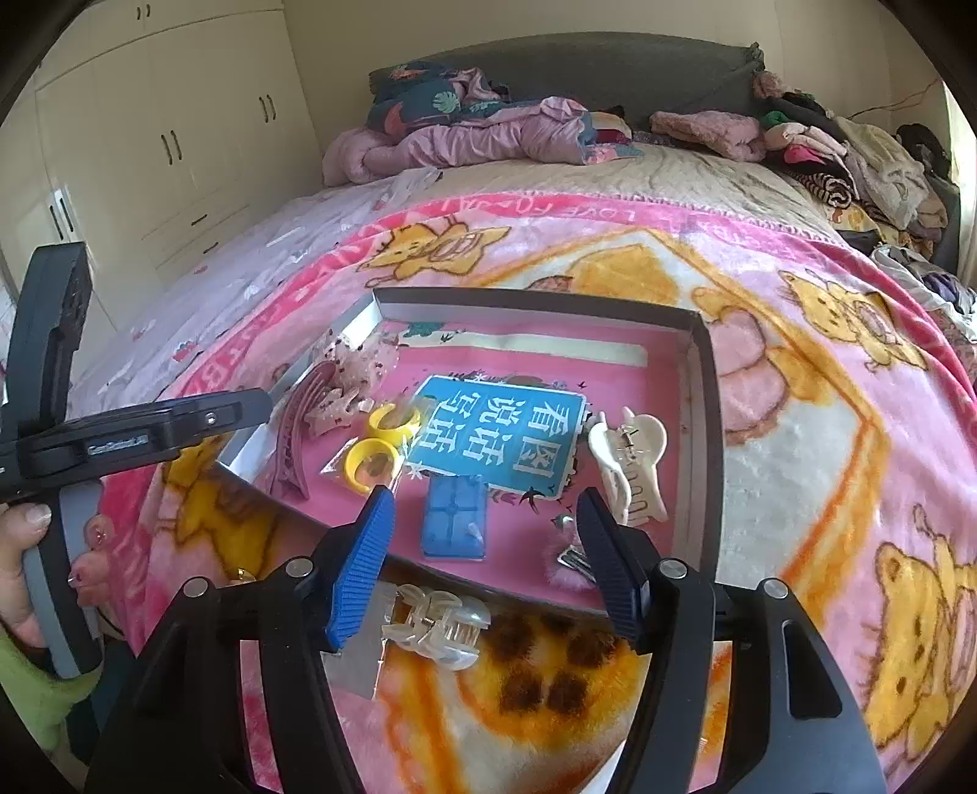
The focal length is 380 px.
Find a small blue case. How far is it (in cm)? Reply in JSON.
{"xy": [457, 517], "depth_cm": 17.9}
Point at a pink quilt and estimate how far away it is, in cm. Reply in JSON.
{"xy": [477, 134], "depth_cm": 105.5}
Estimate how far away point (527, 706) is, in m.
0.131
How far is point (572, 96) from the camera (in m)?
1.342
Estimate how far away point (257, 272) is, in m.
0.635
